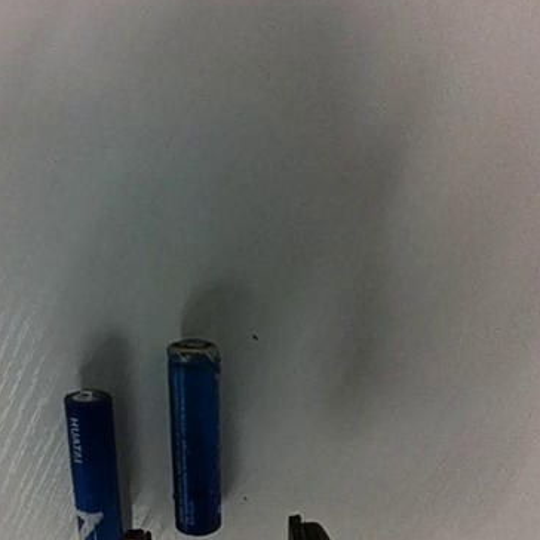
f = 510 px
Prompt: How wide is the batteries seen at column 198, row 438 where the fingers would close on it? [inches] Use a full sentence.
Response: The breadth of the batteries seen at column 198, row 438 is about 0.4 inches.

